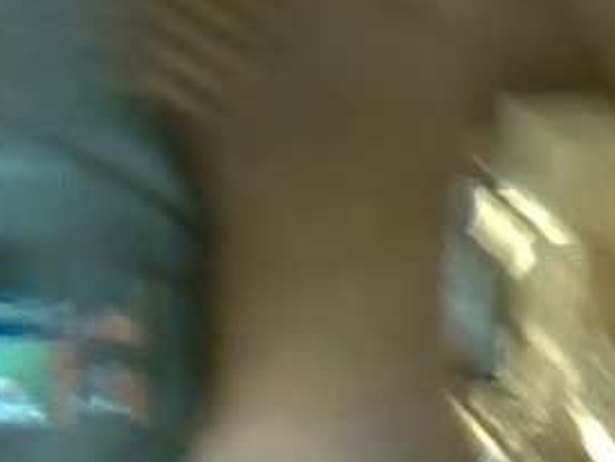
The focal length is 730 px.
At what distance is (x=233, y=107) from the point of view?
47.4 centimetres

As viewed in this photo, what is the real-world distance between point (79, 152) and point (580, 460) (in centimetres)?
32.5

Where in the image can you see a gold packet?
[595, 345]

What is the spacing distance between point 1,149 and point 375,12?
0.823 feet

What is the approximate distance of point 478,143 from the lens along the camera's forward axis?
45.2 centimetres

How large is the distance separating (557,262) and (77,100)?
0.31 meters

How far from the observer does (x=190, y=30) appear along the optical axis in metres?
0.48

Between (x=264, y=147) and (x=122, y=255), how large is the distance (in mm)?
110

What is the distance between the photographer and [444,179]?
45.2cm

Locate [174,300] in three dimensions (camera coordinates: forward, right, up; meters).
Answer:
(0.443, -0.078, -0.040)

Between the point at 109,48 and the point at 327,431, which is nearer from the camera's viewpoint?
the point at 327,431

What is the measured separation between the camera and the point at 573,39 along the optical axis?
0.45 m

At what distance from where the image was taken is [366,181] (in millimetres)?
458

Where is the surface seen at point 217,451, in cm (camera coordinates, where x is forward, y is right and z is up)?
(45.1, -5.2, -13.0)

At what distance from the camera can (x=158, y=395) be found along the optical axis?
1.399 feet

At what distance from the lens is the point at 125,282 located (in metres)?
0.43
